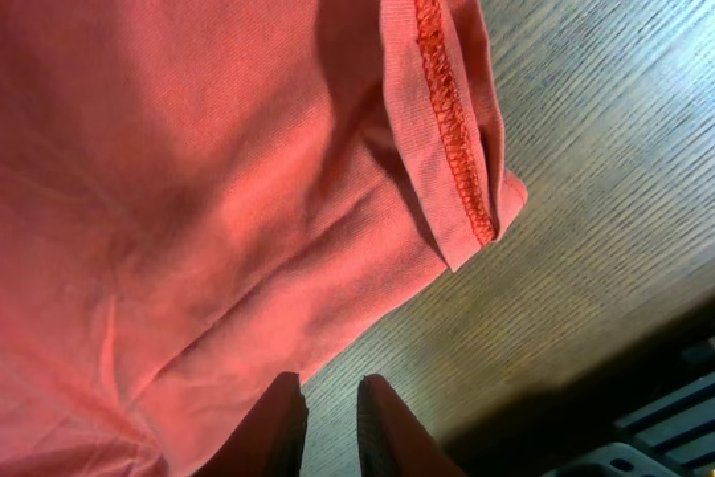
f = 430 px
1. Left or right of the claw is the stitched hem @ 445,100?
From what I can see, right.
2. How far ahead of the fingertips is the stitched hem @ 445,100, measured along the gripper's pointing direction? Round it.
4 cm more.
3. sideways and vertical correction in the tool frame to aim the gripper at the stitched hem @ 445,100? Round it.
Move the gripper 3 cm right and 6 cm up.
